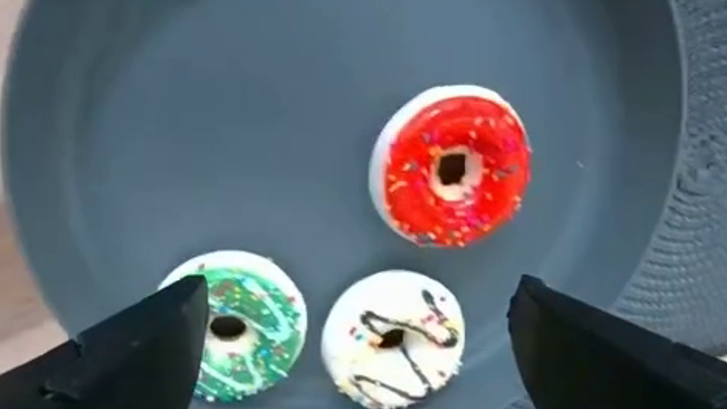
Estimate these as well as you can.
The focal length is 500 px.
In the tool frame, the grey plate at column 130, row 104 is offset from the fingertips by 0.062 meters left, 0.037 meters up and 0.044 meters forward.
